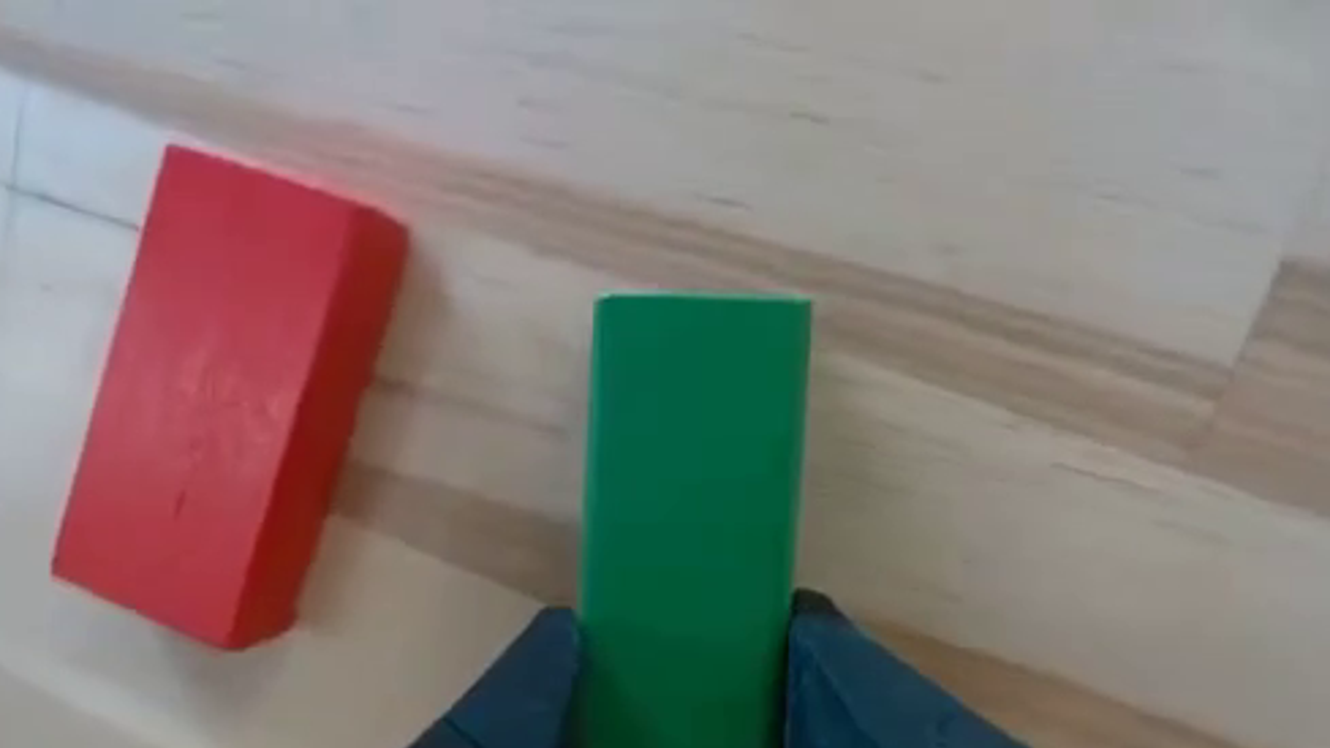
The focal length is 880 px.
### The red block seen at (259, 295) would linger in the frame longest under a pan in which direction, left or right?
left

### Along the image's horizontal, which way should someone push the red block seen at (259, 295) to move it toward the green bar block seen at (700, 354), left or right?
right

